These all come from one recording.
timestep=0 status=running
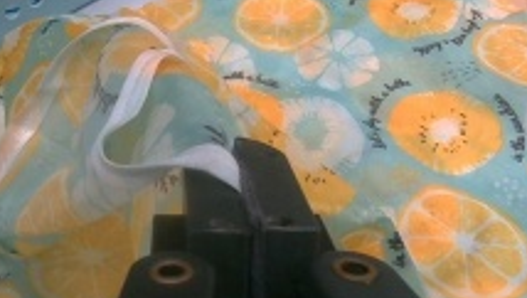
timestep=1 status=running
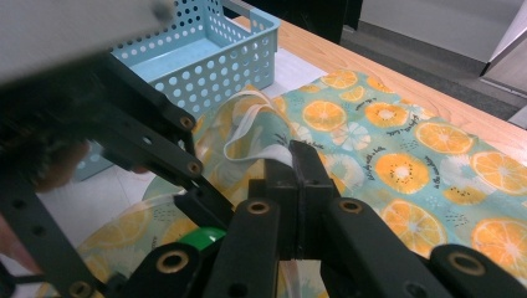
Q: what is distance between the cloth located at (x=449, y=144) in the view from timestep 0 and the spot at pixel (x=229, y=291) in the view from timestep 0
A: about 193 millimetres
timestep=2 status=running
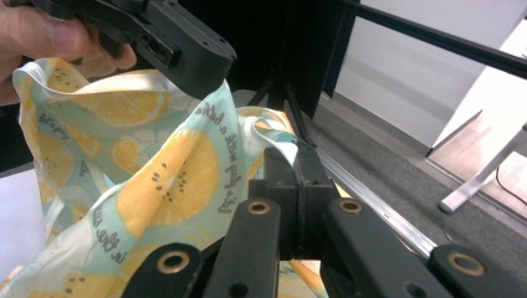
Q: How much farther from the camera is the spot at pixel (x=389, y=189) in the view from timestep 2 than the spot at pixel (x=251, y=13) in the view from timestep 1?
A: 1054 millimetres
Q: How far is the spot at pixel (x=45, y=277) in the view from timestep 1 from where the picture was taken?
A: about 85 millimetres
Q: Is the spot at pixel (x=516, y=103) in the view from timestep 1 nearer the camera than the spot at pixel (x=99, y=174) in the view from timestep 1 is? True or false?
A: false
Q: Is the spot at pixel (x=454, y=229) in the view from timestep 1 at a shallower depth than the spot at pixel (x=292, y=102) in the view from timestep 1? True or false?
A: true
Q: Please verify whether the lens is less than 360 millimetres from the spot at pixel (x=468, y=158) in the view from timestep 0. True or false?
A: true
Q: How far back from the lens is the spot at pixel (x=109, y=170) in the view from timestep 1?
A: about 293 millimetres
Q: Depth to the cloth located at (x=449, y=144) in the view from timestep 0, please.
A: about 252 millimetres
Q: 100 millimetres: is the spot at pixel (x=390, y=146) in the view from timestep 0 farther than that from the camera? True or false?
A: true
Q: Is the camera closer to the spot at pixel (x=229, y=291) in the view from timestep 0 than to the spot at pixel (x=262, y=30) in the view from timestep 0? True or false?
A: true
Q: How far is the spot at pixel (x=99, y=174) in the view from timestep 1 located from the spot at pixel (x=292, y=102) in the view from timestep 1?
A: about 235 millimetres
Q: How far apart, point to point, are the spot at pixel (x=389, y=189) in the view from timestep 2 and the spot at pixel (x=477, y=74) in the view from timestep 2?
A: about 678 millimetres
